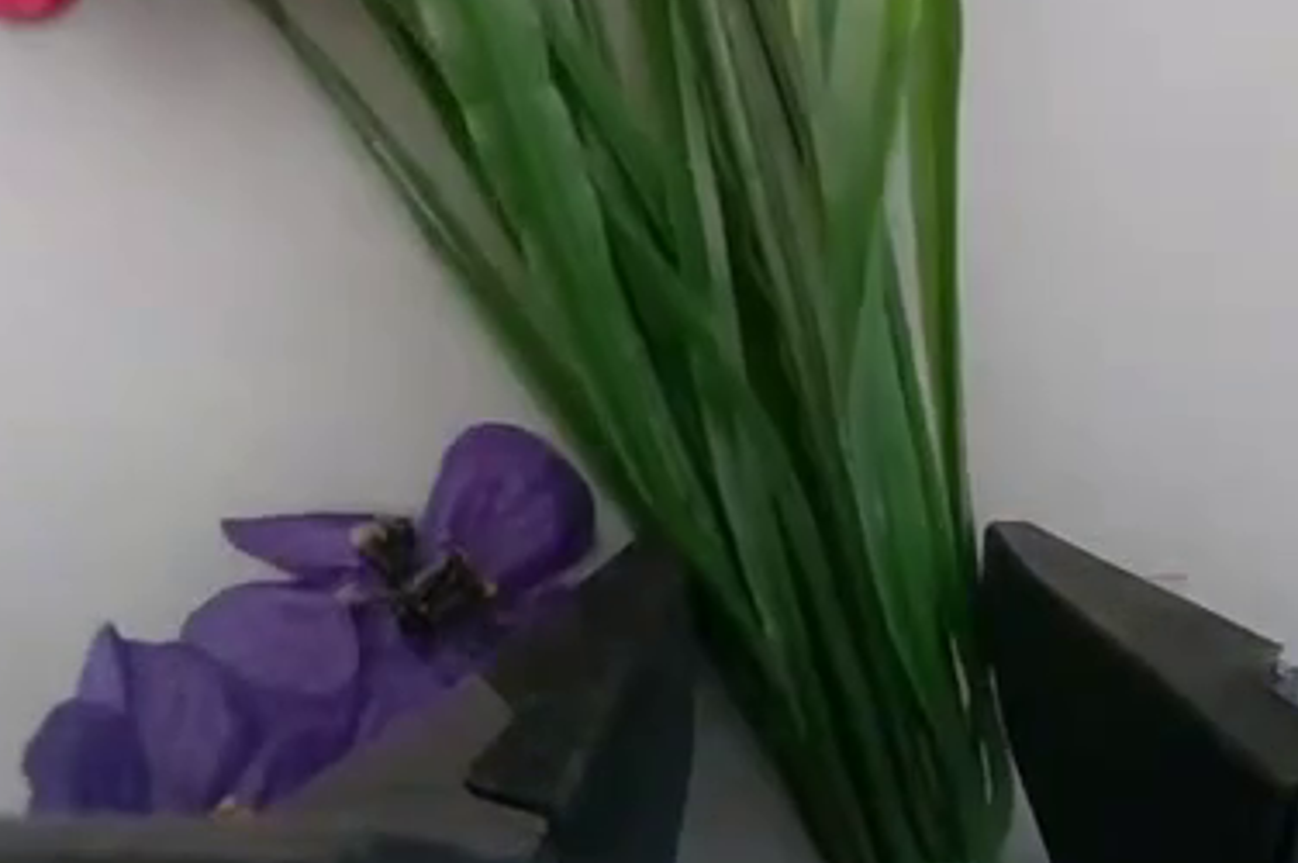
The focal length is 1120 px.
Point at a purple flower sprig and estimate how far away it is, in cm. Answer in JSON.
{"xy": [208, 719], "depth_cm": 9.4}
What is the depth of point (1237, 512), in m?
0.115
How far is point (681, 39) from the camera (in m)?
0.103
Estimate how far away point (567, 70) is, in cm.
10.2
